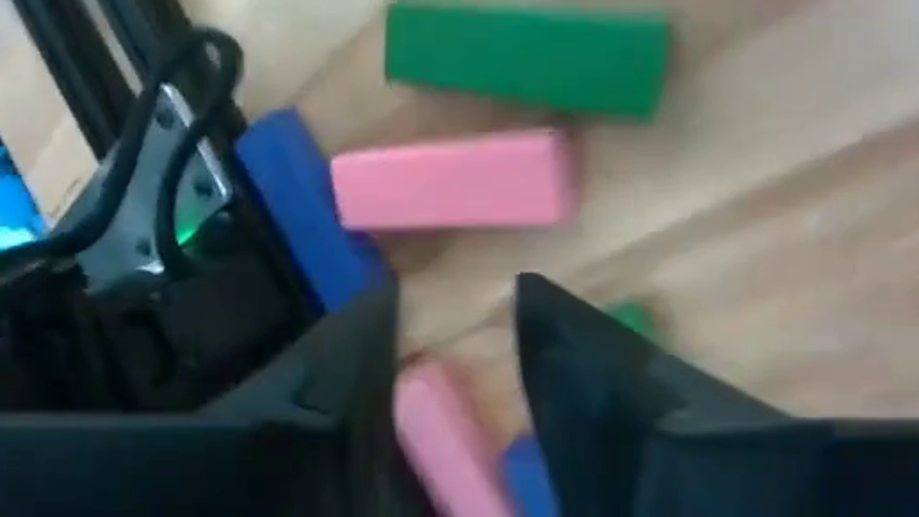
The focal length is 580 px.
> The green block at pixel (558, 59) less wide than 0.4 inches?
nope
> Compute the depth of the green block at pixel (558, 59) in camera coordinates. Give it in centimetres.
15.1 centimetres
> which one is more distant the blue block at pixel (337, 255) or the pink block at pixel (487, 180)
the blue block
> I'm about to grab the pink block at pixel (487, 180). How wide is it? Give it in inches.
1.0 inches
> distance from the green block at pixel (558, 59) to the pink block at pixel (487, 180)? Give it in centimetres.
4.1 centimetres
